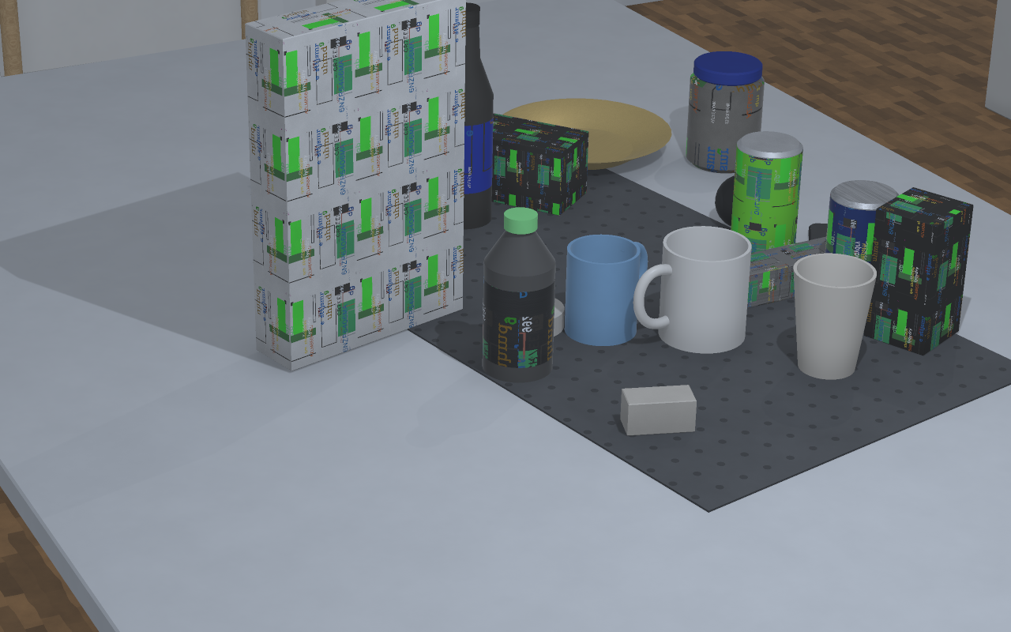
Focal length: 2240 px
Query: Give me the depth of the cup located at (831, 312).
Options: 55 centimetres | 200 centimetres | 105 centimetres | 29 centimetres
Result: 200 centimetres
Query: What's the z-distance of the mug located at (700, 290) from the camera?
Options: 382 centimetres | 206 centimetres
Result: 206 centimetres
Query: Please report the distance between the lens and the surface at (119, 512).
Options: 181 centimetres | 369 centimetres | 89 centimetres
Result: 181 centimetres
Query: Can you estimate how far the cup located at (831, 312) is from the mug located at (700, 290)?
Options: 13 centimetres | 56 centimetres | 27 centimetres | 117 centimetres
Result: 13 centimetres
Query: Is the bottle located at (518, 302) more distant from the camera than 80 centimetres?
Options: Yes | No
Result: Yes
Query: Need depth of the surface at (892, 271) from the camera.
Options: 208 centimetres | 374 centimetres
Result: 208 centimetres
